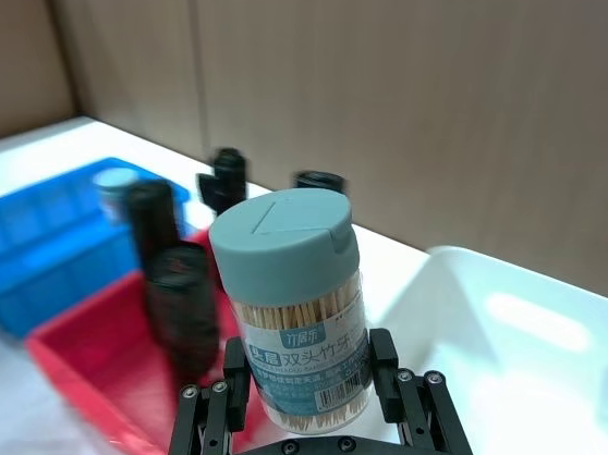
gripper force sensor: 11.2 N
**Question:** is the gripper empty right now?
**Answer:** no, it's holding a jar

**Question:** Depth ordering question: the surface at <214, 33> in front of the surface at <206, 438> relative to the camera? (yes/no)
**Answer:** no

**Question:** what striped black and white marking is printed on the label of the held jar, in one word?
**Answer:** barcode

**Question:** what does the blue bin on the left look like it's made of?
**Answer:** plastic

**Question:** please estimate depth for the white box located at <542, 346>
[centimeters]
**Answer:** around 37.1 centimeters

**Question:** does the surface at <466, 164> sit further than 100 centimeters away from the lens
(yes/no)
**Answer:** no

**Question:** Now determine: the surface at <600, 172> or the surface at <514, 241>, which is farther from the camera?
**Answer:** the surface at <514, 241>

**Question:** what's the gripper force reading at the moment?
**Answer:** 11.2 N

